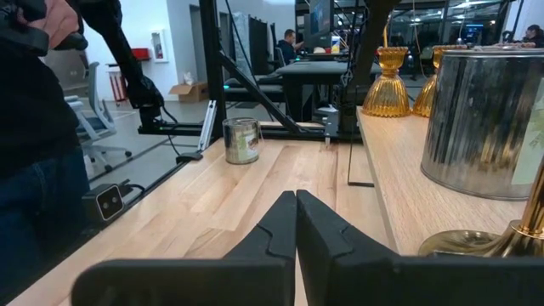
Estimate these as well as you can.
1. what is distance between the point at x=426, y=253 and the point at x=370, y=229
[metres] Round it.
0.27 m
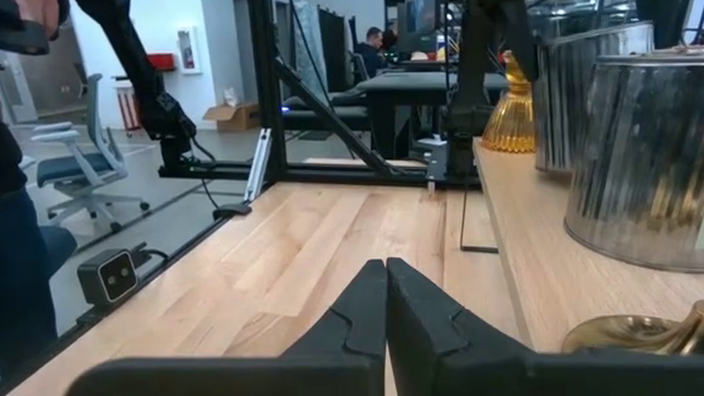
2. what is distance between the point at x=552, y=97 and the point at x=398, y=80
[metres] Round it.
1.07 m
